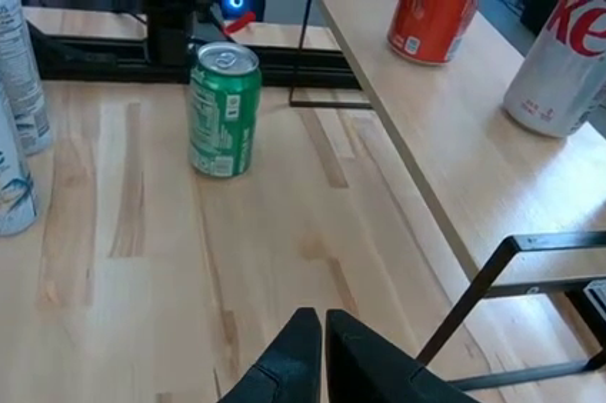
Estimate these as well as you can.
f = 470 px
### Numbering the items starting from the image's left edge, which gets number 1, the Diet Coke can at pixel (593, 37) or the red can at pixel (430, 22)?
the red can

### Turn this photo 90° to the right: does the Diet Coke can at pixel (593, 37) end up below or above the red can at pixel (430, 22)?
below

